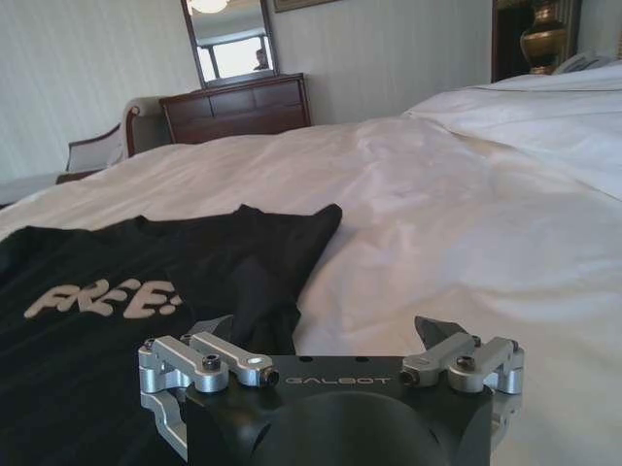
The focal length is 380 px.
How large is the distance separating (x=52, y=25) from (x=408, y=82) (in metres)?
3.102

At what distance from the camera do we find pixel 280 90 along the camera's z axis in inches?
114.25

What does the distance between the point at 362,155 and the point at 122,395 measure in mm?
645

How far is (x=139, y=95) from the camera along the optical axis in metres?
3.433

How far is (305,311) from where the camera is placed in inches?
12.75

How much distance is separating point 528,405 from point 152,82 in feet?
12.503

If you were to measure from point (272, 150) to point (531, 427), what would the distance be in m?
0.962

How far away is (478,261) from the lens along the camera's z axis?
33.4 cm

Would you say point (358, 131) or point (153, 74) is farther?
point (153, 74)

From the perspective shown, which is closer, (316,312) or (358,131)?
(316,312)

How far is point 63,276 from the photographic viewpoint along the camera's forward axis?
0.429 metres

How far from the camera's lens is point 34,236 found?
509 mm

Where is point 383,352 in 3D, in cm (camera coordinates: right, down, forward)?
(5.4, 8.1, 26.2)

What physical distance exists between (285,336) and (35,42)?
4.241 meters

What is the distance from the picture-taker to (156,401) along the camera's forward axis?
15.3 cm

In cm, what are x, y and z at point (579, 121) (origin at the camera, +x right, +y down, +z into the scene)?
(36.4, -15.3, 50.0)

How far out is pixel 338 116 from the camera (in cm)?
339.8

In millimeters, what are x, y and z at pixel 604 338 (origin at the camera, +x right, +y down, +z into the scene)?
(182, 62, 229)

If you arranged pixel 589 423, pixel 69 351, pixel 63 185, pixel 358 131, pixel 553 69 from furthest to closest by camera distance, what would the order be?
pixel 553 69
pixel 358 131
pixel 63 185
pixel 69 351
pixel 589 423

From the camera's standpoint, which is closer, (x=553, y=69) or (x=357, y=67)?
(x=553, y=69)

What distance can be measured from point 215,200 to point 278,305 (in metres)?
0.405

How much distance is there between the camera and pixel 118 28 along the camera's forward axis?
3.234m

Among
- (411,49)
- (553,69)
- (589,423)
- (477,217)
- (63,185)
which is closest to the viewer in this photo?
(589,423)
